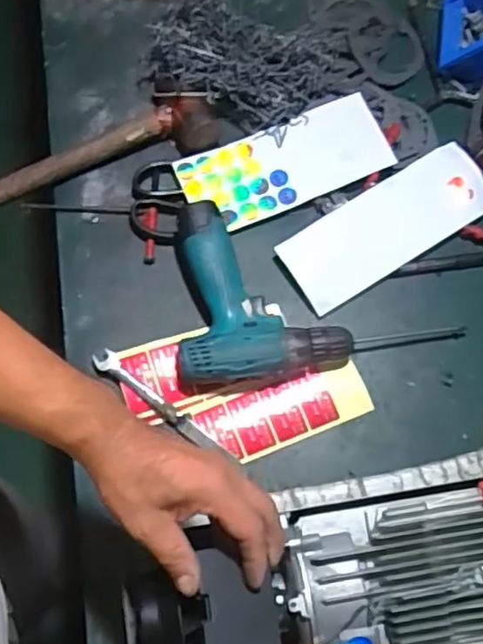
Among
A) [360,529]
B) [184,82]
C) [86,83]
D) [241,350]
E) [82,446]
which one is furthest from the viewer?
[86,83]

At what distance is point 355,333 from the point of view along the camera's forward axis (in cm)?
72.3

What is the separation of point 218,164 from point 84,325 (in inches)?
9.72

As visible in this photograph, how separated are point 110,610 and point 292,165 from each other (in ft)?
1.74

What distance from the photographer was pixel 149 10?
86.7 cm

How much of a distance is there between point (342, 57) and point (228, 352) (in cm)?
42.2

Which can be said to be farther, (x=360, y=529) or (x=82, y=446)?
(x=360, y=529)

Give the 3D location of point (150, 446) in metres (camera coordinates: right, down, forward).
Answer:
(-0.063, 0.087, 0.439)

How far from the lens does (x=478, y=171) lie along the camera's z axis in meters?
0.77

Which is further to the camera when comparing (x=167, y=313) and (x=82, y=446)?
(x=167, y=313)

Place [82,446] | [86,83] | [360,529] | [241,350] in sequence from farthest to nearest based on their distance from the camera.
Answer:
[86,83] > [241,350] > [360,529] > [82,446]

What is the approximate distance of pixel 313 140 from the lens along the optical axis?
30.66 inches

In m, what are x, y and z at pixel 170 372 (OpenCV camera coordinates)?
(-0.078, 0.057, 0.699)

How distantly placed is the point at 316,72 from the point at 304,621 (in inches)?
24.43

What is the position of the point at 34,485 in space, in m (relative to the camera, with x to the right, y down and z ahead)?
(-0.264, 0.209, 0.806)

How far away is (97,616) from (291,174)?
1.742 feet

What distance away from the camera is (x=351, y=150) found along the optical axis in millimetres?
769

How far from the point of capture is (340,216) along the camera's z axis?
0.75 meters

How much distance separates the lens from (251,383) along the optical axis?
0.70 metres

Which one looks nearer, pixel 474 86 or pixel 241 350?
pixel 241 350

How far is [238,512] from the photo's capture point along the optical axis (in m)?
0.43

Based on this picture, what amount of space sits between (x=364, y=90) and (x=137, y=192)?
12.18 inches

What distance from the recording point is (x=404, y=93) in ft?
2.68
